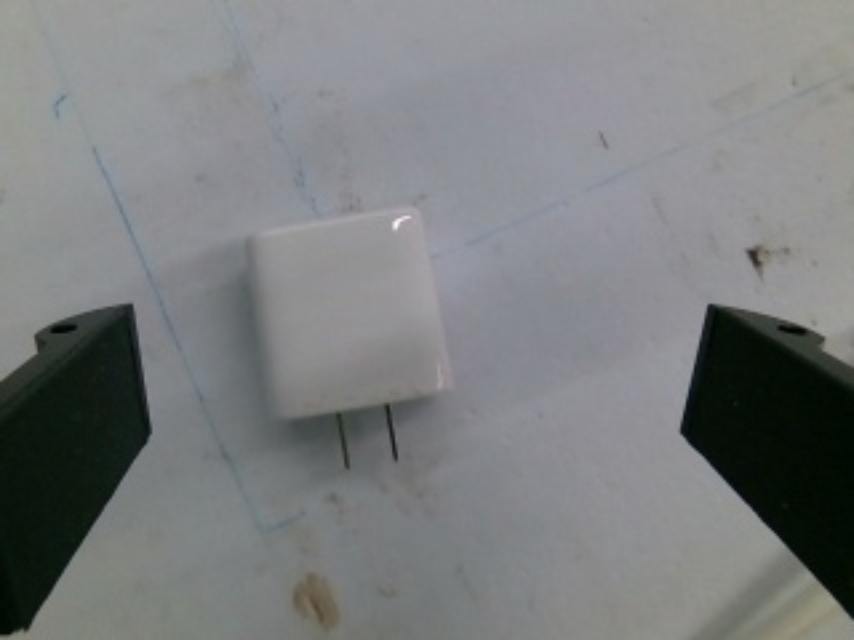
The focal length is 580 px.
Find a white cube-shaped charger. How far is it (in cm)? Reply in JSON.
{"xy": [340, 273], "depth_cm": 14.8}
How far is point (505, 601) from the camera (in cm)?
16.3
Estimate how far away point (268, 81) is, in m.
0.180
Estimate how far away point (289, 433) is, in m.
0.168
